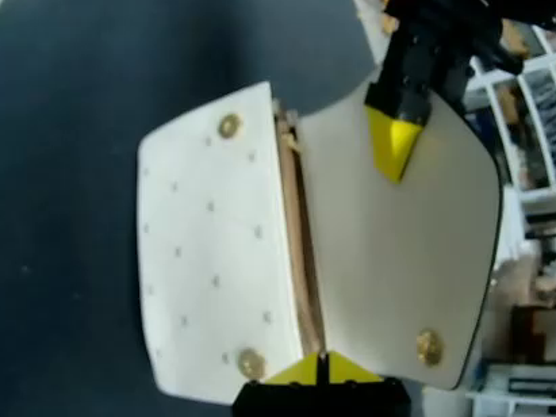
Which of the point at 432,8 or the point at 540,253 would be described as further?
the point at 540,253

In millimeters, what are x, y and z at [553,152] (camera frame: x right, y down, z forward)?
(2210, -574, 1516)

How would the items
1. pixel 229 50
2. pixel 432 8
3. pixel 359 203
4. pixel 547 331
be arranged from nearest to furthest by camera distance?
pixel 432 8, pixel 359 203, pixel 229 50, pixel 547 331

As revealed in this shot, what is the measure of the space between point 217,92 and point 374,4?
3007 millimetres

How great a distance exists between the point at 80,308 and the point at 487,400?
3.47 metres

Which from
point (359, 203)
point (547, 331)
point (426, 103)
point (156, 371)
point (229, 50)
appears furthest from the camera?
point (547, 331)

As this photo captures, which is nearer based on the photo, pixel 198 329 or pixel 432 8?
pixel 432 8

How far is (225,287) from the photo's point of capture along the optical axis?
0.17 metres

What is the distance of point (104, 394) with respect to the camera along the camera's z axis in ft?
0.58

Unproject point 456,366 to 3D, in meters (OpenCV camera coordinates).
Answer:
(0.082, 0.073, 0.100)

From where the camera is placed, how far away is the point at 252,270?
15.9 cm

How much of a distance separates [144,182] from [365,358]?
0.720ft

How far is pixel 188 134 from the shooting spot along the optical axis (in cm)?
20.7

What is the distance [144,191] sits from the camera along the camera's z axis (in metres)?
0.23

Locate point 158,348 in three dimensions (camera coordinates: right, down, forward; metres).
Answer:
(-0.098, 0.105, 0.194)

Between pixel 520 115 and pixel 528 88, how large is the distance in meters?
0.29

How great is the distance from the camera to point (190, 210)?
0.19 meters

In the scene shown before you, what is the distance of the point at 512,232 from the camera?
120.1cm

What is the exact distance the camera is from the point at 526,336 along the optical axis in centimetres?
277.8

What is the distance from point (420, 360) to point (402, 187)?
0.308ft

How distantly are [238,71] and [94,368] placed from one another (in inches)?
13.96

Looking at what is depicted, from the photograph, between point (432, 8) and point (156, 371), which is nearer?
point (432, 8)

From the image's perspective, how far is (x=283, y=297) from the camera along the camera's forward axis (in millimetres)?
147
